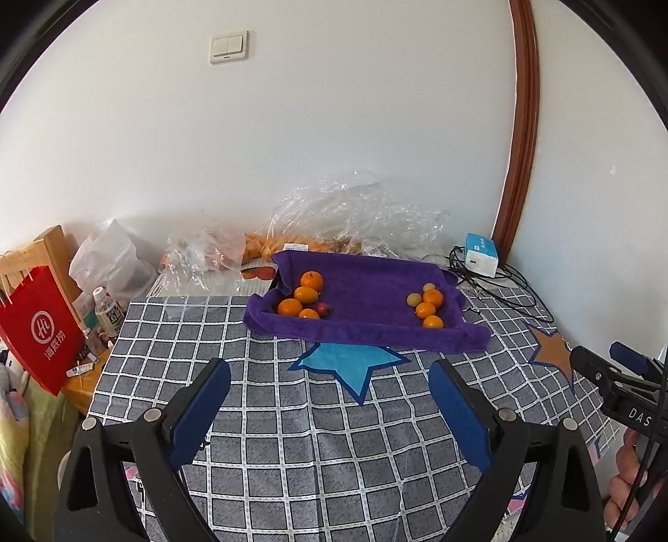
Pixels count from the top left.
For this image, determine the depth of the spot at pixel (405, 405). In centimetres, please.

29.7 centimetres

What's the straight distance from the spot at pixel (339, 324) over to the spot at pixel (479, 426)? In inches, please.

12.1 inches

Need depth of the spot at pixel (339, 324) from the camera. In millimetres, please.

370 millimetres

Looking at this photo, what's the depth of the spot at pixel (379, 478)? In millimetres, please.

217 millimetres

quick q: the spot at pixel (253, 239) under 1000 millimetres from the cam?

yep

